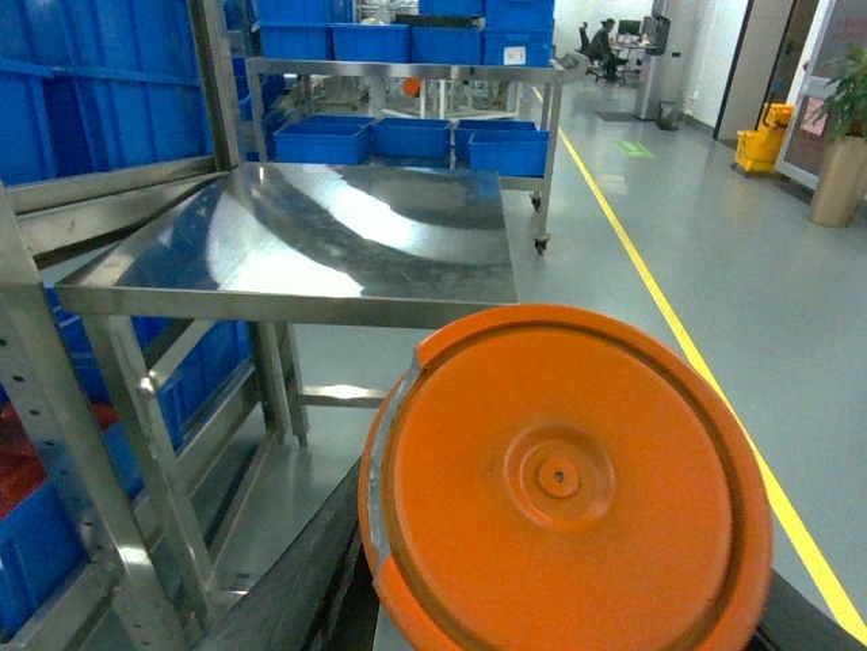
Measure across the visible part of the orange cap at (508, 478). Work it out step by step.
Actual size ≈ 4.7 cm
Edges: (362, 478), (760, 478)
Apparent size = 760 - 362 = 398 px
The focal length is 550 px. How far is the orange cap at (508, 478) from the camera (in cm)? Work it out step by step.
Distance from the camera = focal length × actual size / apparent size = 550 × 4.7 / 398 = 6.5 cm
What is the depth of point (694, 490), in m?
0.064
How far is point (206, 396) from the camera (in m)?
1.298
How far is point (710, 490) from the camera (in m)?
0.064
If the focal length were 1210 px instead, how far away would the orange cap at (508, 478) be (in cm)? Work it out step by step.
Distance from the camera = focal length × actual size / apparent size = 1210 × 4.7 / 398 = 14.3 cm
